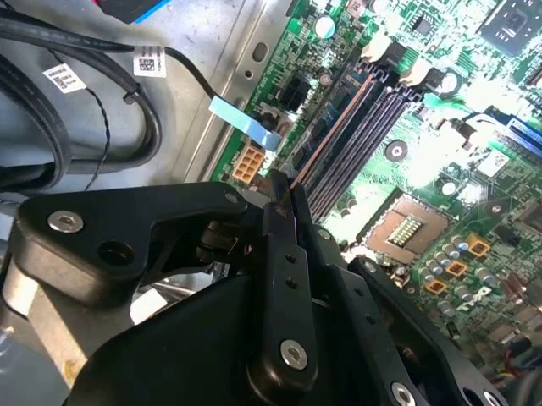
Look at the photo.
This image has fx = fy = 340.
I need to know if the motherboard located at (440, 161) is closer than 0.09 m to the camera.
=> no
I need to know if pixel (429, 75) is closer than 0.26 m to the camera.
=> yes
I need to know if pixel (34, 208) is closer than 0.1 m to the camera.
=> yes
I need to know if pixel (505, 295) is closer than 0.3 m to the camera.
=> yes
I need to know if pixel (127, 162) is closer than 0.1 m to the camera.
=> no
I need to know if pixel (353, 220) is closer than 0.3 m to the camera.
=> yes
